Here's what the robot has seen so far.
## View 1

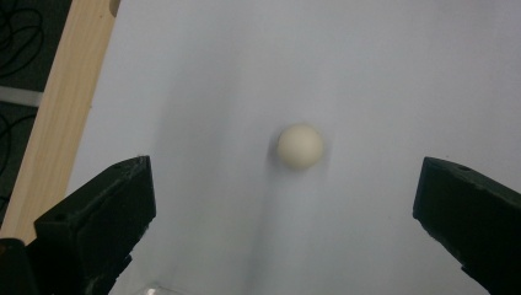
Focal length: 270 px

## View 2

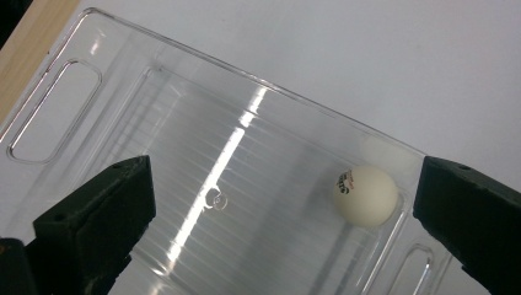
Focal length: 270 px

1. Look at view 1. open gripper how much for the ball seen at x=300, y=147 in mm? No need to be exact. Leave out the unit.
39
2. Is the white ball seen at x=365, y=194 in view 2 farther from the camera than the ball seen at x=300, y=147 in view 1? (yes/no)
no
